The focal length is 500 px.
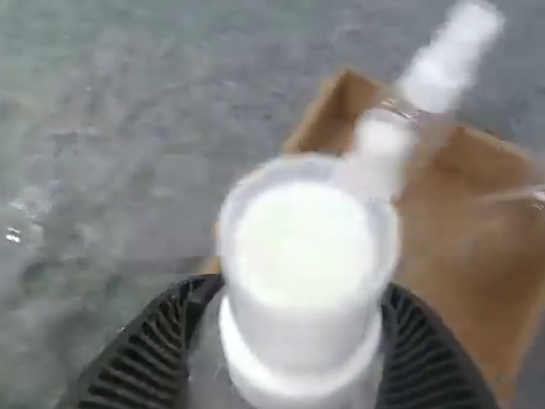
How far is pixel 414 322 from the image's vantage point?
0.363 feet

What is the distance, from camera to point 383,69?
42.4 centimetres

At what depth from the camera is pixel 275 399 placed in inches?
3.97

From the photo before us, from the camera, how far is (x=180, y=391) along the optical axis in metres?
0.096

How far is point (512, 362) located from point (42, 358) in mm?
280

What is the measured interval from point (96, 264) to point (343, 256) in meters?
0.299

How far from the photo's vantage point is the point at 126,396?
0.300 feet

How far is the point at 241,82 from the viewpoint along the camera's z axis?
1.359 feet

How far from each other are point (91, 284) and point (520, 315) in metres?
0.271

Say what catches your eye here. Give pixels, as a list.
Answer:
- clear bottle (307, 251)

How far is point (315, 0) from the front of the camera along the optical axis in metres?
0.447

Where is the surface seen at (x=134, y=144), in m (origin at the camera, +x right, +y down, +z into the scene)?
(-0.103, -0.045, 0.388)

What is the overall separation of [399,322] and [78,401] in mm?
66

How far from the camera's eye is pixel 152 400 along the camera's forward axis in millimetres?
93

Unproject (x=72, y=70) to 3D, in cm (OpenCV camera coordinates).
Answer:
(-15.8, -10.6, 41.4)

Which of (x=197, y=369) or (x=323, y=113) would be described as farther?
(x=323, y=113)

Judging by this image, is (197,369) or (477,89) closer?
(197,369)
